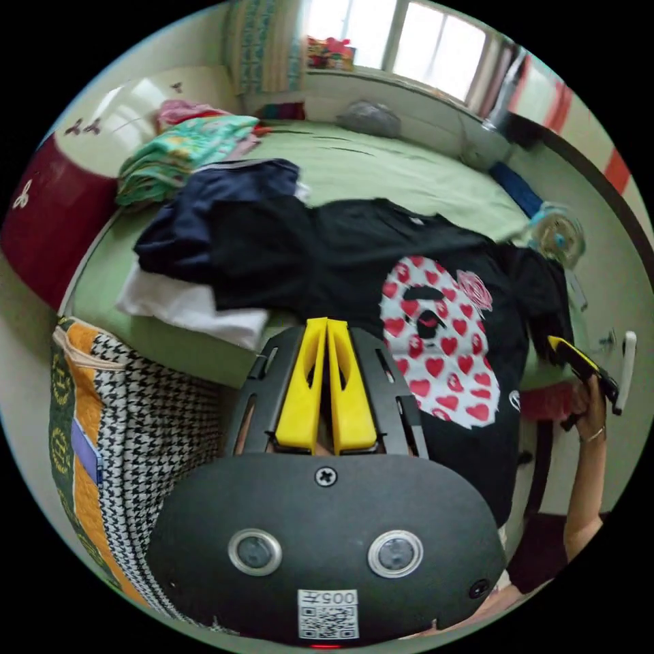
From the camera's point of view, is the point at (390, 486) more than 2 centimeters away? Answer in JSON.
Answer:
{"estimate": true}
